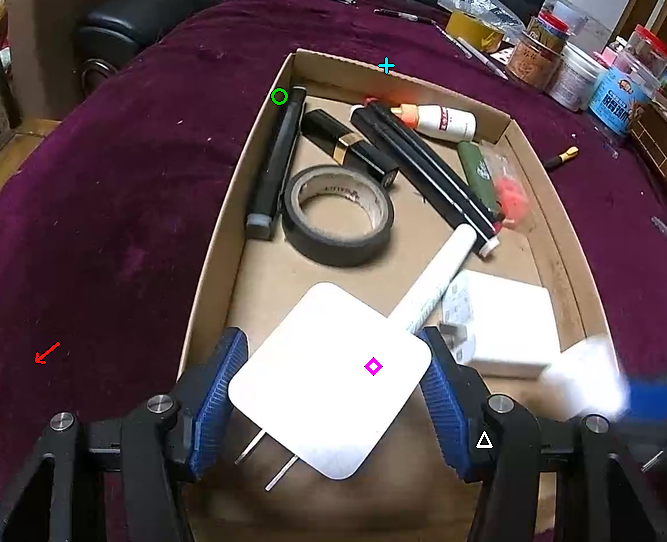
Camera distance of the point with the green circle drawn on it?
210 millimeters.
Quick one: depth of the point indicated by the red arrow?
Approximately 106 millimeters.
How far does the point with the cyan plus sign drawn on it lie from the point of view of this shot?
It's 332 millimeters away.
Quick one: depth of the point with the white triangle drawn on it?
69 millimeters or so.
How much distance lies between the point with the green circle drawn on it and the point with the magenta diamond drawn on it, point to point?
Looks like 187 millimeters.
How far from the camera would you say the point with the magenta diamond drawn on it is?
About 98 millimeters.
